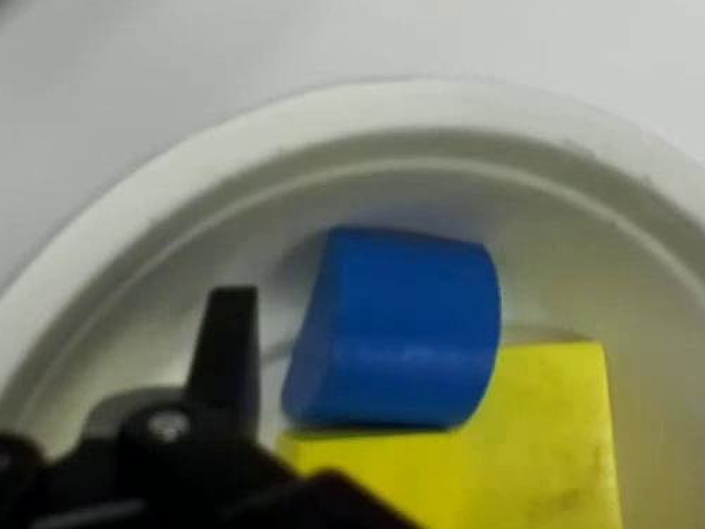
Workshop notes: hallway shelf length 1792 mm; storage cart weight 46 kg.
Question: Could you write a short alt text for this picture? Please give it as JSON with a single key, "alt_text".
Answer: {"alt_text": "A blue cylinder and a yellow block in a white round dish, with a black gripper at the lower left."}

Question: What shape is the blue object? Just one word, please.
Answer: Cylinder

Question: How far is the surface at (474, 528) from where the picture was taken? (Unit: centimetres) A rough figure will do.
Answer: The distance from the camera to the surface at (474, 528) is 19 cm.

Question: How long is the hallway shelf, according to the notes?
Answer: The hallway shelf is 1792 mm long.

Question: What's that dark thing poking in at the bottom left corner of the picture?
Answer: It looks like part of the robot's black gripper.

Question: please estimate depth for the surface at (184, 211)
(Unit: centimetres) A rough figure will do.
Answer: The scene depth at the surface at (184, 211) is 16 cm.

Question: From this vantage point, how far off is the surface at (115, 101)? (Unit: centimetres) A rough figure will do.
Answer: From the viewpoint of this photo, the surface at (115, 101) is 20 cm away.

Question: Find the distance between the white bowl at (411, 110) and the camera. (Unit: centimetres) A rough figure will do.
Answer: The range from the camera to the white bowl at (411, 110) is 16 cm.

